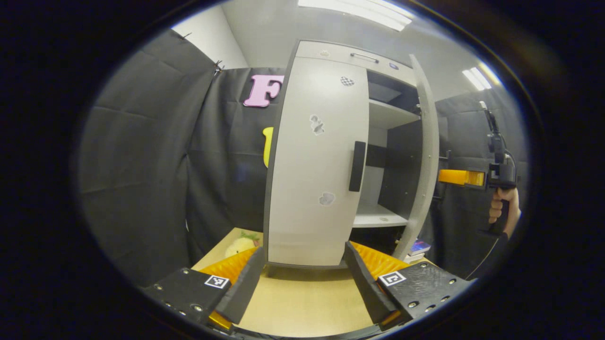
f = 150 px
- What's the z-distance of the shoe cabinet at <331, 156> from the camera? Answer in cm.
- about 43.1 cm
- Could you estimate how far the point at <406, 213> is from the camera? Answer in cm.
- about 51.1 cm
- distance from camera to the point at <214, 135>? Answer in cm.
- about 89.4 cm
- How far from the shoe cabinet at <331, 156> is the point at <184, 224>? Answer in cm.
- about 102.9 cm
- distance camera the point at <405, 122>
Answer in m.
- about 0.527 m
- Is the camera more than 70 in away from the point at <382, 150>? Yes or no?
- no
